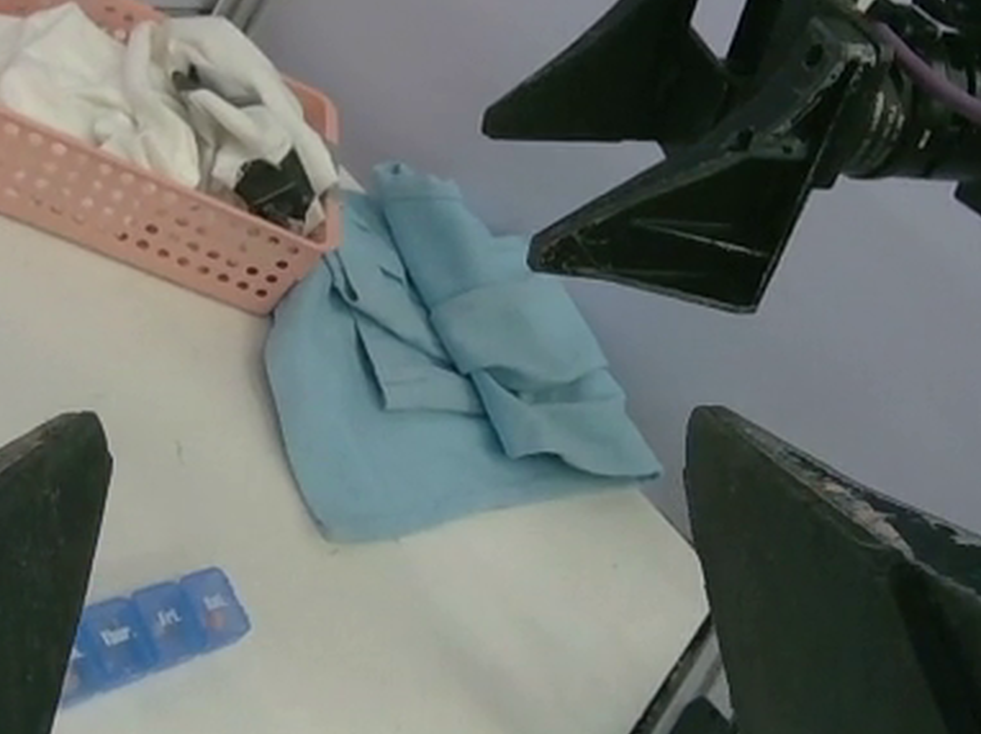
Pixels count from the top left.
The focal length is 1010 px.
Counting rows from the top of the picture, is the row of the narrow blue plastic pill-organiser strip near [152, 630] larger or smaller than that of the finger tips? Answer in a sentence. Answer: The row number is larger for the narrow blue plastic pill-organiser strip near [152, 630].
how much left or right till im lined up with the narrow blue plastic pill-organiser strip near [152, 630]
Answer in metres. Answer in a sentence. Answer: With respect to the gripper tips, the lateral displacement of the narrow blue plastic pill-organiser strip near [152, 630] is 0.120 m to the left.
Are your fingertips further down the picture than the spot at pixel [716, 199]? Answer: Yes.
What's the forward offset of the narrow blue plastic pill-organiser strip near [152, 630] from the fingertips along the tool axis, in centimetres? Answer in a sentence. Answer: The approach depth from the fingertips to the narrow blue plastic pill-organiser strip near [152, 630] is about 10.5 cm.
